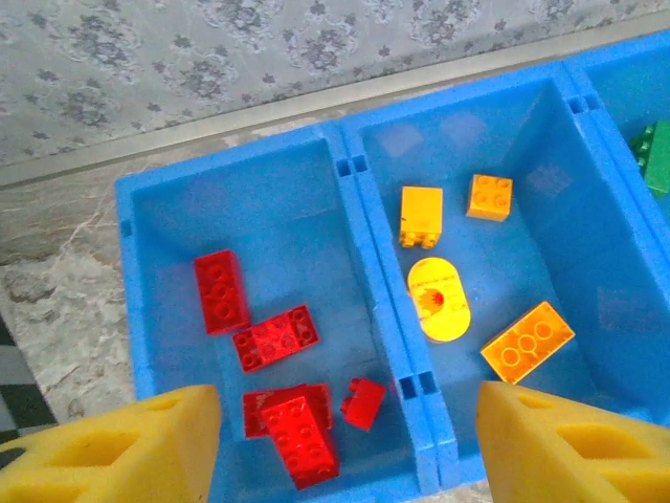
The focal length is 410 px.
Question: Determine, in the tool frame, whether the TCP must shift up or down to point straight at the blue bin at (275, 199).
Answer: For pointing at the blue bin at (275, 199), the required vertical shift in the tool frame is down.

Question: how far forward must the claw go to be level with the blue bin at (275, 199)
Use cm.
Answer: 24.1 cm ahead.

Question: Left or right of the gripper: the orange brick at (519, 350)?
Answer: Right, no doubt.

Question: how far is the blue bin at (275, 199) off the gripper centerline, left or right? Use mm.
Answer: Just about 55 mm to the left.

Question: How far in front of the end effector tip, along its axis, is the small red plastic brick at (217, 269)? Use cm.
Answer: Close to 23.2 cm.

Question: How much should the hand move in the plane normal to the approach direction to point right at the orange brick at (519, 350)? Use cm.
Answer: Aligning the claw with the orange brick at (519, 350) in the gripper's frame takes 12.9 cm to the right and 12.3 cm down.

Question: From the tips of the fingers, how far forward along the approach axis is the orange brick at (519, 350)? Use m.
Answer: 0.173 m in the pointing direction.

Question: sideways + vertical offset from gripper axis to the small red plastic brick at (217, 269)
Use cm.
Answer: You'd move 10.6 cm to the left and 8.9 cm down.

